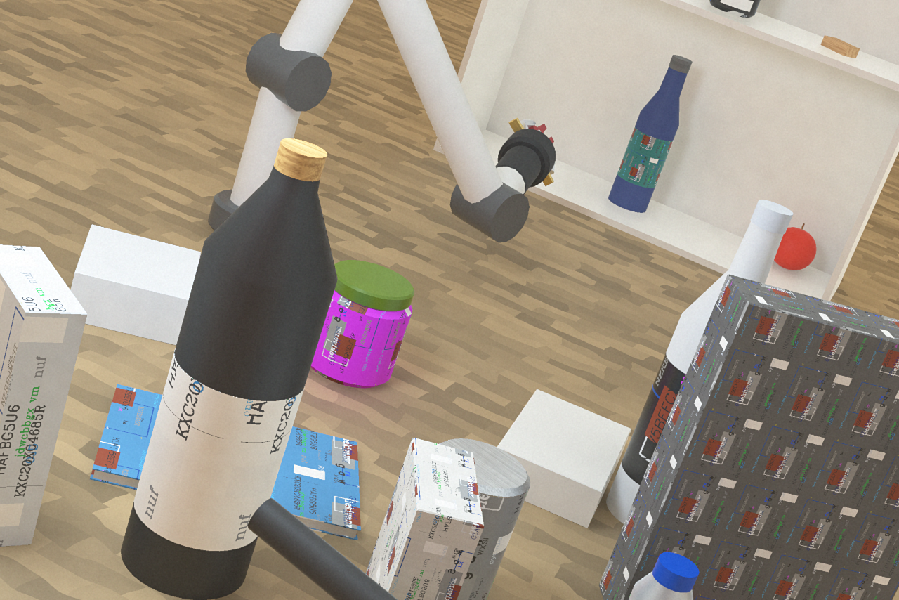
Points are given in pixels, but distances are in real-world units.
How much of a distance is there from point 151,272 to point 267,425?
1.412 feet

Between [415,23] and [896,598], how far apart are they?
757mm

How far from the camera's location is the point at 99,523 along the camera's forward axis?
102.8 centimetres

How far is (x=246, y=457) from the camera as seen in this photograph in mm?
945

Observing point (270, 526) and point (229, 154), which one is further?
point (229, 154)

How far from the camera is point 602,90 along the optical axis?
2252mm

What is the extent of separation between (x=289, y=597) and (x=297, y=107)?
26.30 inches

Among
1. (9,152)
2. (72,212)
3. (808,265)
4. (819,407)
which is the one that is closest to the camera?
(819,407)

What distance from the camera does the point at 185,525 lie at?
3.144ft

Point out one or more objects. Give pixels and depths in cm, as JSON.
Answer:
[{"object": "box", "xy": [134, 284], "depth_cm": 129.4}]

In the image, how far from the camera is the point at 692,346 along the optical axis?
121.5 cm

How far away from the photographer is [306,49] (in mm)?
1533

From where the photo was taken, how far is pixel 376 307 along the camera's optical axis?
1321 millimetres

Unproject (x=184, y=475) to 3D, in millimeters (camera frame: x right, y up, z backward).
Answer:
(-171, -113, -947)

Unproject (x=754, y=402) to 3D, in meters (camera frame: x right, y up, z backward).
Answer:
(0.218, -0.074, -1.050)

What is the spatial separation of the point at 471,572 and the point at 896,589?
34.1 centimetres

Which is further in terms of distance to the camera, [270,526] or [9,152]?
[9,152]

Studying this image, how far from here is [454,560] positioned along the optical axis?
86.4 cm
